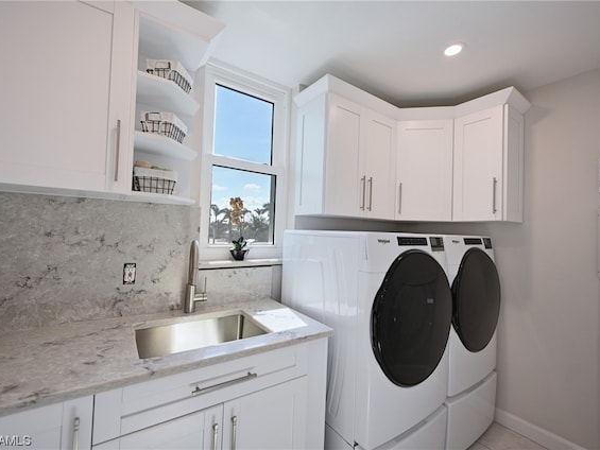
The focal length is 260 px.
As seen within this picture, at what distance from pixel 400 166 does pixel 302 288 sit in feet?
4.00

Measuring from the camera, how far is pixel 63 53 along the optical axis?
0.98 m

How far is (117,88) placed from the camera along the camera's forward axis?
106 centimetres

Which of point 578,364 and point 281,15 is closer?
point 281,15

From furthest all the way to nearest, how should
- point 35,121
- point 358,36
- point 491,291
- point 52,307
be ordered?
point 491,291
point 358,36
point 52,307
point 35,121

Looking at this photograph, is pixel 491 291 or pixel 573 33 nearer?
pixel 573 33

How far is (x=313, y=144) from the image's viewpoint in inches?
70.1

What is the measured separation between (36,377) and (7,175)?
26.4 inches

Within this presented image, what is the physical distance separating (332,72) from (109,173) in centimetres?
153

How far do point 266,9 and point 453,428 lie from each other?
8.60 ft

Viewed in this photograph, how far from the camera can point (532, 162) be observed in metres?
1.91

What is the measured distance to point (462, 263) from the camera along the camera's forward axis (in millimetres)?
1648

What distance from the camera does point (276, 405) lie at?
1149mm

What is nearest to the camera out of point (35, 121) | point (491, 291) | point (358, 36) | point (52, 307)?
point (35, 121)

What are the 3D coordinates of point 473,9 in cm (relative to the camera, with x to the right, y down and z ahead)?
(84, -105, 126)

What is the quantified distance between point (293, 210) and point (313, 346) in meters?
1.02

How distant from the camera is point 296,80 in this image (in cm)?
196

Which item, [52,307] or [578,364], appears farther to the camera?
[578,364]

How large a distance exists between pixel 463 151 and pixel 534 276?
1.04 m

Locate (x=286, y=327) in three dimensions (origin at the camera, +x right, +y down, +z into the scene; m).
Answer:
(-0.07, 0.52, 1.32)

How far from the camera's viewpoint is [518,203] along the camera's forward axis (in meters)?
1.88

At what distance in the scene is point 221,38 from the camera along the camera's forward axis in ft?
5.16

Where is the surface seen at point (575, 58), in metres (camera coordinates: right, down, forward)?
(1.70, -1.03, 1.61)
